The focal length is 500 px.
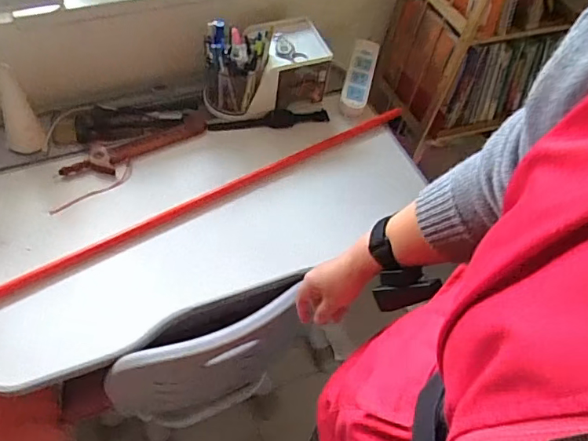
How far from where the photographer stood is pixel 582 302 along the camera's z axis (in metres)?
0.22

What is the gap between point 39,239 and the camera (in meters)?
0.78

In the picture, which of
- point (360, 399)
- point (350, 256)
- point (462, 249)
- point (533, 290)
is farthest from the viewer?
point (350, 256)

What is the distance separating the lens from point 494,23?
963 mm

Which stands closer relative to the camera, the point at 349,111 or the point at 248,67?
the point at 248,67

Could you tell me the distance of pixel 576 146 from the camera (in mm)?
260

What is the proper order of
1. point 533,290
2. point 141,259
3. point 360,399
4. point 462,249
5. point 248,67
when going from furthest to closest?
point 248,67 → point 141,259 → point 462,249 → point 360,399 → point 533,290

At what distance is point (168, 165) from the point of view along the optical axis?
894 mm

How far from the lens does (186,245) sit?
821mm

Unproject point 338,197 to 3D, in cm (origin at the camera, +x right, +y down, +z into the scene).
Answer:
(7.9, -4.3, 91.7)

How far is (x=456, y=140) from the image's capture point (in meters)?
1.26

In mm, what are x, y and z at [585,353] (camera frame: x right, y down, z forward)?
(116, 53, 213)

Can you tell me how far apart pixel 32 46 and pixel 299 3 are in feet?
1.74

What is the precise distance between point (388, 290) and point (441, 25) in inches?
27.29

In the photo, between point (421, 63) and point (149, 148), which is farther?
point (421, 63)

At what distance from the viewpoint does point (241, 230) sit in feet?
2.80

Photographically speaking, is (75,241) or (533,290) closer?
(533,290)

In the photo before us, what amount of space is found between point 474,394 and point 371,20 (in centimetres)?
102.4

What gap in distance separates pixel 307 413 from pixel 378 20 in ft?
3.40

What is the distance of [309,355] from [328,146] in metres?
0.62

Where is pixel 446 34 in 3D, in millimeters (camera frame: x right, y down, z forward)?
(311, -384, 1052)

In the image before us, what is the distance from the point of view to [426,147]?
125.7 cm

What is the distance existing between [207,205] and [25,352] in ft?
1.15
